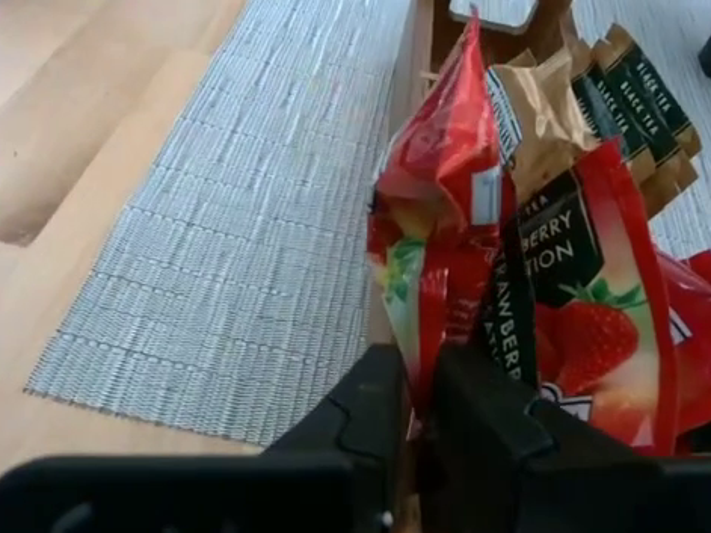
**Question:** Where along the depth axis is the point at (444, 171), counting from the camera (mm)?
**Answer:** 98 millimetres

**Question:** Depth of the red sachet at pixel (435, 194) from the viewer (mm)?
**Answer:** 100 millimetres

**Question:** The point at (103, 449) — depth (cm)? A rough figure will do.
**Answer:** 15 centimetres

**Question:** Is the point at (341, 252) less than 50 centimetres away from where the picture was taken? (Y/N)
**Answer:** Y

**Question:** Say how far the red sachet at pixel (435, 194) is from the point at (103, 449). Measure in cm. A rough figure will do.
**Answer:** 12 centimetres

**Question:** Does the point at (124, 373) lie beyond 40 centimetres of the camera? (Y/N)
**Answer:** N

